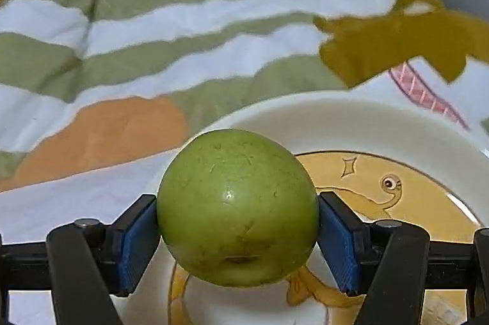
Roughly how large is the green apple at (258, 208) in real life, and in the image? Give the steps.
Real span ≈ 4.8 cm
Endpoints: (156, 208), (317, 208)
Apparent span = 317 - 156 = 161 px
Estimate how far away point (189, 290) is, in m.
0.197
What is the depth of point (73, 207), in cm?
23.8
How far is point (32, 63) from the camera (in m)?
0.500
